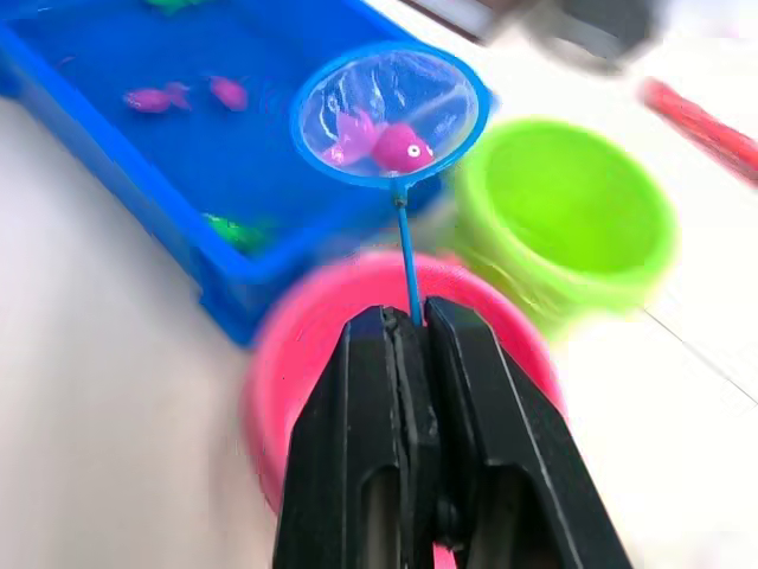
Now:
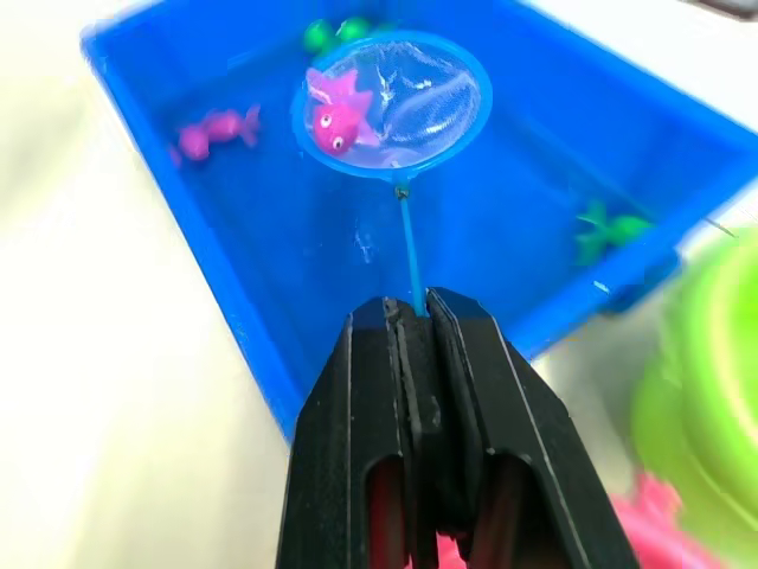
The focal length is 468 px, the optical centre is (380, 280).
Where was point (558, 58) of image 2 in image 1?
[381, 34]
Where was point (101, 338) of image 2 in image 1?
out of view
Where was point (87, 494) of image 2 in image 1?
out of view
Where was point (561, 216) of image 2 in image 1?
hidden
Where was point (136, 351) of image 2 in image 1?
out of view
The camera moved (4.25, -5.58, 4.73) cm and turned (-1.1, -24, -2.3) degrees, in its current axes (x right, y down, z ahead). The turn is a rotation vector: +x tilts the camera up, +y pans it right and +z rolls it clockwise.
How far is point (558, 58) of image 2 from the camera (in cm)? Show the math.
Same point in image 1: (381, 34)
Lens distortion: small
Without the rotation = (381, 34) rotated by (1.1, 24, 2.3) degrees = (603, 1)
Parallax in y = 1 − 58 = -57 px
Pixels from centre = 1 − 280 = -279 px
Depth = (focal length × move down − pixels from centre × move ahead) / parallax = (468 × (-5.58) − (-279) × 4.73) / (-57) = (-2611.44 − (-1319.67)) / (-57) = -1291.77 / (-57) = 22.7 cm
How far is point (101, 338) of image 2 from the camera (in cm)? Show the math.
Same point in image 1: out of view, so can't triangulate
Depth ≈ 25.6 cm
